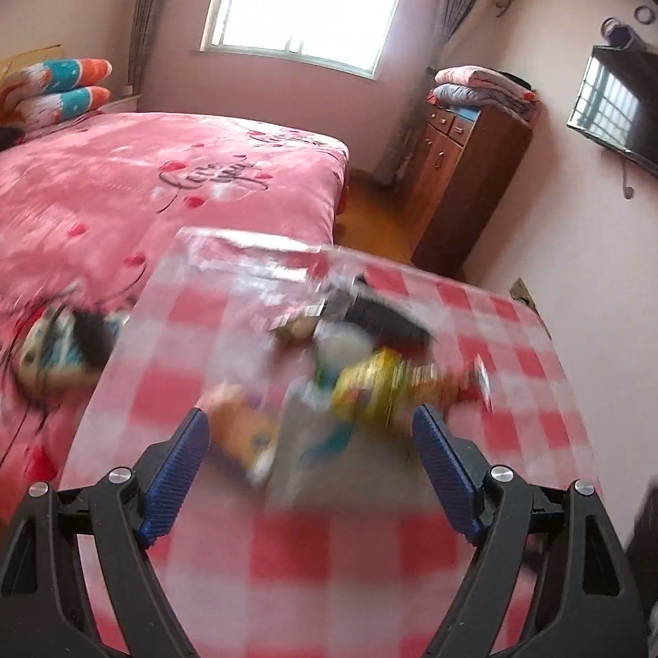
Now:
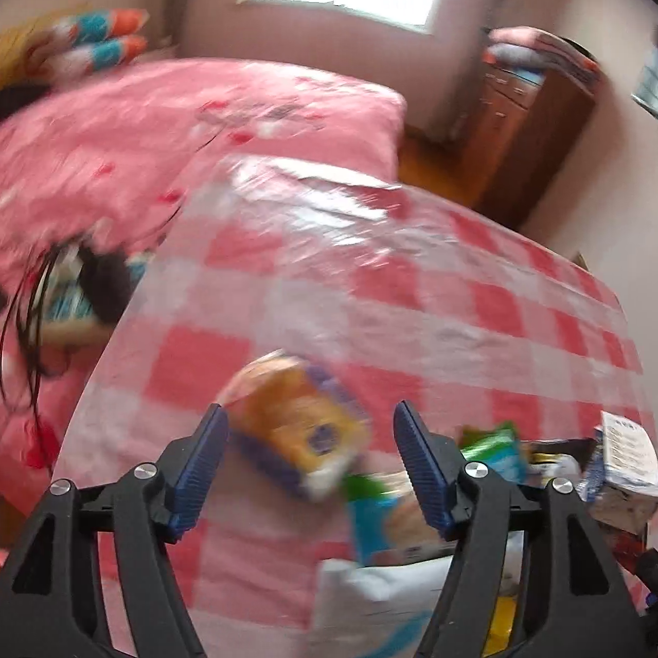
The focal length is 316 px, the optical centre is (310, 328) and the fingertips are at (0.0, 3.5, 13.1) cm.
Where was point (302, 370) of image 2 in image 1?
[247, 397]
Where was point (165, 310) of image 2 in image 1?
[140, 357]
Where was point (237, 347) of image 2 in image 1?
[195, 384]
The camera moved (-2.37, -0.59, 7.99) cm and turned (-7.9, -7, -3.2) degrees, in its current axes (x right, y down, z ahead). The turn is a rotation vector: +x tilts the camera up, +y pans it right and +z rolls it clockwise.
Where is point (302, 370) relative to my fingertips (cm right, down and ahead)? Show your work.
Same point in image 1: (247, 397)
Lens distortion: too large to triangulate
Depth by eye ≈ 17.1 cm
Right of the camera = (x − centre x) × depth ÷ focal length = (302 − 310) × 17.1 ÷ 316 = -0.4 cm
Down from the camera = (y − centre y) × depth ÷ focal length = (370 − 328) × 17.1 ÷ 316 = 2.3 cm
Offset = (right, down, depth) − fingertips = (-0.4, 2.3, 17.1) − (0.0, 3.5, 13.1) = (-0.4, -1.2, 4.0) cm
Between the fingers? no
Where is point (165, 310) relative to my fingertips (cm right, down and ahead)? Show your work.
Same point in image 1: (140, 357)
Lens distortion: too large to triangulate
Depth by eye ≈ 20.0 cm
Right of the camera ≈ -9.9 cm
Down from the camera ≈ -1.2 cm
Offset = (right, down, depth) − fingertips = (-9.9, -1.2, 20.0) − (0.0, 3.5, 13.1) = (-9.9, -4.7, 6.9) cm
Between the fingers? no
